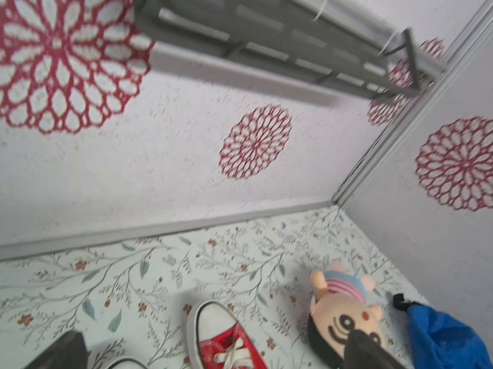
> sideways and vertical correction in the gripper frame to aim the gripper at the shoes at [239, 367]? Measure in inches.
In the end effector's frame, pointing the fingers straight at the shoes at [239, 367] calls for a shift of 0.9 in right and 10.4 in down.
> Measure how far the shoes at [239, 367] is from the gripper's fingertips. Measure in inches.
The fingertips are 12.1 in from the shoes at [239, 367].
